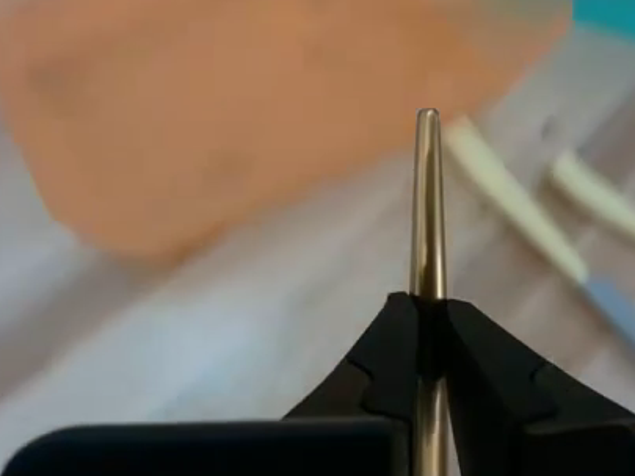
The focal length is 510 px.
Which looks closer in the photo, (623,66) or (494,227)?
(494,227)

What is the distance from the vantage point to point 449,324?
0.288 feet

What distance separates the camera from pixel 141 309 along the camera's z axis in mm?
238

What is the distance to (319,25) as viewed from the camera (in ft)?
0.992

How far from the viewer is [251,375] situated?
0.232m

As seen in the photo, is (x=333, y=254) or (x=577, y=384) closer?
(x=577, y=384)

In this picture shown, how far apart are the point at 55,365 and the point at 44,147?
10.4cm

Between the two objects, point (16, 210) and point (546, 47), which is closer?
point (16, 210)

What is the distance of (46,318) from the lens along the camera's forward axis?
0.233 meters

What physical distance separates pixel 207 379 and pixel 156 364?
0.023 meters

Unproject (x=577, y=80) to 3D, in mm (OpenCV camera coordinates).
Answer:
(169, -103, 309)

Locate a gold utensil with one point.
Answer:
[425,204]

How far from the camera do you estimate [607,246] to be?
26.9 centimetres

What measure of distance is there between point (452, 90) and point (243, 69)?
12.1cm

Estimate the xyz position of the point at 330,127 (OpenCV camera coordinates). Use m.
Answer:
(0.008, -0.061, 0.279)

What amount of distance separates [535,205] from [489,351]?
22.2 cm

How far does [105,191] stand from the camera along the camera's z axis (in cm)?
25.5

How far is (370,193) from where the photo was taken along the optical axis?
26.8 cm
